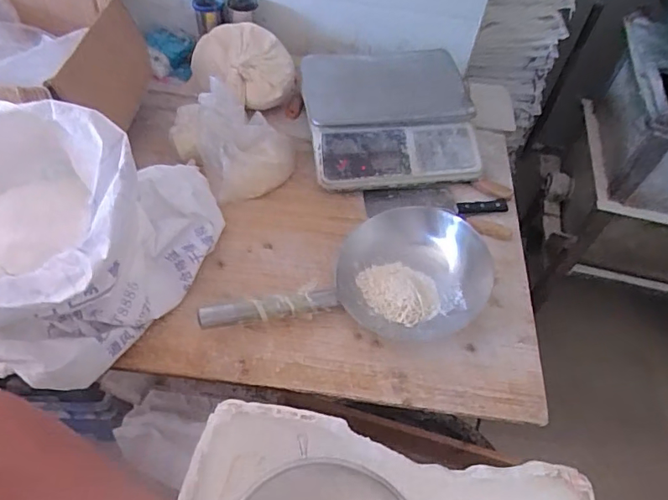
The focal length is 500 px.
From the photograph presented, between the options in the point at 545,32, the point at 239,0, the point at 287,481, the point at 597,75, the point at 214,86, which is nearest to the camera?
the point at 287,481

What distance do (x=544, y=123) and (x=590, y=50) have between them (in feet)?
0.845

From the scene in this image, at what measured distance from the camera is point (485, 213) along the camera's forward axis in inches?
37.61

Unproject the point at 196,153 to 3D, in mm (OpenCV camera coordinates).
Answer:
(-254, -178, 930)

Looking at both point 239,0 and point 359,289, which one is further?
point 239,0

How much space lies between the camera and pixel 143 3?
1167 millimetres

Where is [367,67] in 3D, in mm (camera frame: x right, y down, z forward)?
(73, -400, 1100)

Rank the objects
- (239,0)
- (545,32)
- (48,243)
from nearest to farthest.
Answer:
(48,243), (239,0), (545,32)

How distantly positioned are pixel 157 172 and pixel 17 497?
22.84 inches

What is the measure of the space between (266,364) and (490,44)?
1.033 meters

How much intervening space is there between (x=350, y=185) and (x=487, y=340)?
0.375m

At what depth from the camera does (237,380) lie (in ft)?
2.391

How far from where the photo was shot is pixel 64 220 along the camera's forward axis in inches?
28.64

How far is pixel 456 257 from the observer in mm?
799

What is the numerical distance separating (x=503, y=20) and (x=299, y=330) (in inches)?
38.86

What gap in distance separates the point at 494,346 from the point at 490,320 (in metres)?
0.047

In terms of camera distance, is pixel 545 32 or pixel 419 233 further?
pixel 545 32

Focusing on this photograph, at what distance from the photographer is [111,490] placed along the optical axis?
0.396 metres

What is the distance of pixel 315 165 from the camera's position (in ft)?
3.158

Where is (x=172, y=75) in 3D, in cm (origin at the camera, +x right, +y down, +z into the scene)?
(-37.7, -40.6, 117.3)

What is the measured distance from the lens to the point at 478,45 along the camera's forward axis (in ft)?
4.311

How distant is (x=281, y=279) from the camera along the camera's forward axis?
83.3 centimetres

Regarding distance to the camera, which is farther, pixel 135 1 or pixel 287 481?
pixel 135 1
